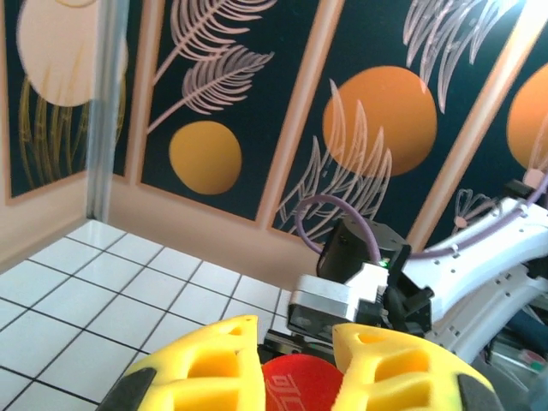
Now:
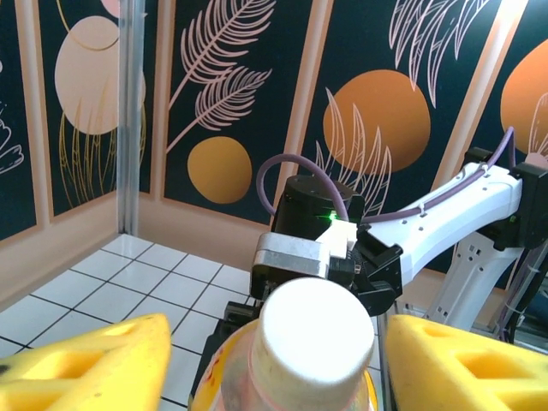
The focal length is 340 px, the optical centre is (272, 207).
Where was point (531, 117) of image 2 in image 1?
[536, 133]
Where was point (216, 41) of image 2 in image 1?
[213, 13]
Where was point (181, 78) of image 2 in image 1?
[169, 51]
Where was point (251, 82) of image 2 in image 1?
[249, 64]
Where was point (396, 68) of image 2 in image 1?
[407, 67]
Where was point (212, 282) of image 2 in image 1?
[191, 280]
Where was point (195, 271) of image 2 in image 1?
[172, 266]
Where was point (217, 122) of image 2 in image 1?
[207, 105]
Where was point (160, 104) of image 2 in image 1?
[143, 78]
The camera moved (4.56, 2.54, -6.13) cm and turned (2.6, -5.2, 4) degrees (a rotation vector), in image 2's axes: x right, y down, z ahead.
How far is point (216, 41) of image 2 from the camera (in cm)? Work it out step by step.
Match in image 1: (213, 13)
Lens distortion: small
Corrected for the turn = (213, 13) rotated by (-2.6, 5.2, -4) degrees = (233, 39)
Parallax in x = 233 - 216 = 17 px
Pixels from centre = 233 - 272 = -39 px
Depth = (focal length * move right - pixels from centre * move ahead) / parallax = (340 * 4.56 - (-39) * (-6.13)) / 17 = (1550.4 - 239.07) / 17 = 1311.33 / 17 = 77.1 cm
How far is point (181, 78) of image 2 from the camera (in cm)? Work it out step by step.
Match in image 1: (169, 51)
Lens distortion: small
Corrected for the turn = (169, 51) rotated by (-2.6, 5.2, -4) degrees = (194, 79)
Parallax in x = 194 - 181 = 13 px
Pixels from centre = 194 - 272 = -78 px
Depth = (focal length * move right - pixels from centre * move ahead) / parallax = (340 * 4.56 - (-78) * (-6.13)) / 13 = (1550.4 - 478.14) / 13 = 1072.26 / 13 = 82.5 cm
